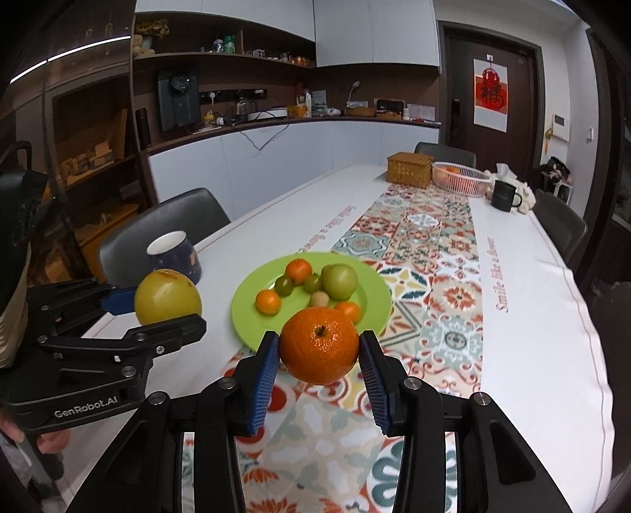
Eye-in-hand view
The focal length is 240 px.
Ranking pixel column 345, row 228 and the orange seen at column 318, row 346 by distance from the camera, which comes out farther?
Pixel column 345, row 228.

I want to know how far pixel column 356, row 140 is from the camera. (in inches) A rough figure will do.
Somewhere near 71 inches.

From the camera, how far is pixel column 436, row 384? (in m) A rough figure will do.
Somewhere near 0.23 meters.

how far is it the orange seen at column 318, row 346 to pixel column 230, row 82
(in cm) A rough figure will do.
Best guess: 191 centimeters.

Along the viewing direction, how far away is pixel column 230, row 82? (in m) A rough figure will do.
Somewhere near 1.26 meters.

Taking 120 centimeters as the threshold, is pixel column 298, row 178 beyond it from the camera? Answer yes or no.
Yes

